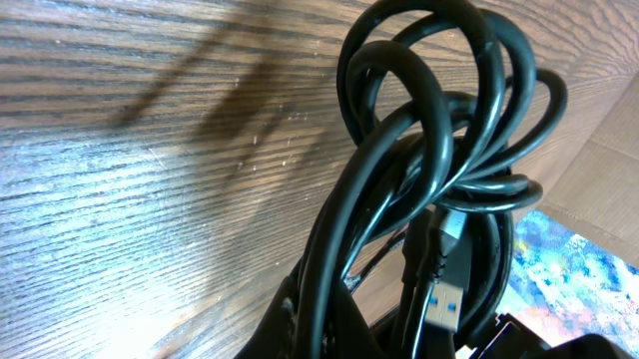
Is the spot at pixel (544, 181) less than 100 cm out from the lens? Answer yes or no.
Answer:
Yes
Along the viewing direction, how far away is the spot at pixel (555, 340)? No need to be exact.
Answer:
94 cm
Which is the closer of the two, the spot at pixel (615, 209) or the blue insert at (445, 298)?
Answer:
The blue insert at (445, 298)
